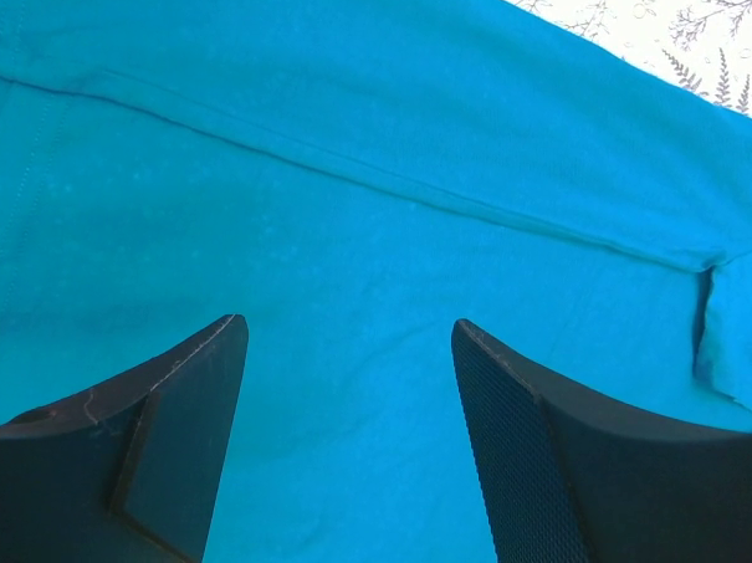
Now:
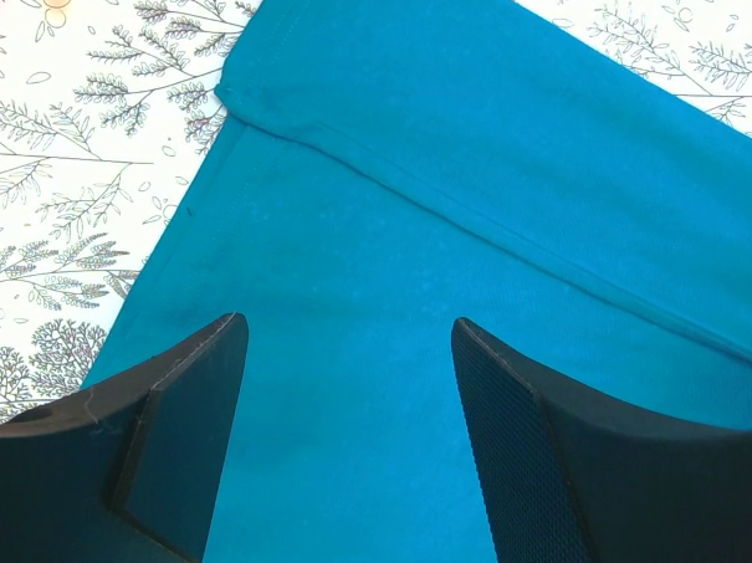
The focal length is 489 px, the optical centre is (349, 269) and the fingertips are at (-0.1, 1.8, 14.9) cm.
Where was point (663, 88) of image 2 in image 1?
out of view
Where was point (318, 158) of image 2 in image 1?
[114, 111]
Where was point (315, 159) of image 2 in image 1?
[110, 113]
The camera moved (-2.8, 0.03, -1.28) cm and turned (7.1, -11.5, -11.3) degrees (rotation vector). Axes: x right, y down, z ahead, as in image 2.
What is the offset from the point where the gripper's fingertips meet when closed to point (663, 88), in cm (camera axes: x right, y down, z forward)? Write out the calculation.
Match in image 1: out of view, so can't triangulate
Depth by eye ~ 24.4 cm
Right of the camera ~ 15.9 cm
Down from the camera ~ -9.1 cm
Offset = (right, down, depth) - fingertips = (15.9, -9.1, 24.4) - (-0.1, 1.8, 14.9) = (16.0, -10.9, 9.5) cm
Would the fingertips close on that exact spot? no
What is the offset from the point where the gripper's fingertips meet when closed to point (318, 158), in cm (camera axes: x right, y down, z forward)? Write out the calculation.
Match in image 1: (114, 111)
Lens distortion: small
With the camera's turn undone = (114, 111) rotated by (-7.1, 11.5, 11.3) degrees = (256, 154)
Disparity in x = 256 - 318 = -62 px
Pixels from centre = 256 - 349 = -93 px
Depth = (focal length * move right - pixels from centre * move ahead) / disparity = (489 * (-2.8) - (-93) * (-1.28)) / (-62) = (-1369.2 - 119.04) / (-62) = -1488.24 / (-62) = 24.0 cm
Right of the camera = (x - centre x) * depth / focal length = (318 - 349) * 24.0 / 489 = -1.5 cm
Down from the camera = (y - centre y) * depth / focal length = (158 - 269) * 24.0 / 489 = -5.4 cm
Offset = (right, down, depth) - fingertips = (-1.5, -5.4, 24.0) - (-0.1, 1.8, 14.9) = (-1.4, -7.2, 9.1) cm
Would the fingertips close on that exact spot? no
